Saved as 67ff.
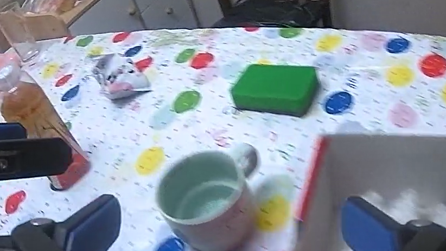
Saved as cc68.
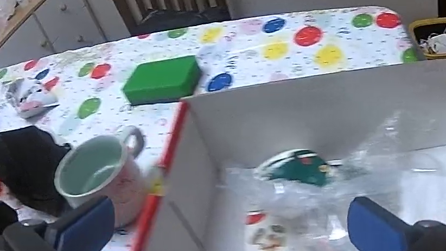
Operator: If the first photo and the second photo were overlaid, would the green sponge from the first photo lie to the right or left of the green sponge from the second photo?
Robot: right
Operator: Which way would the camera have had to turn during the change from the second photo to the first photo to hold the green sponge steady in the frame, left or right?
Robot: right
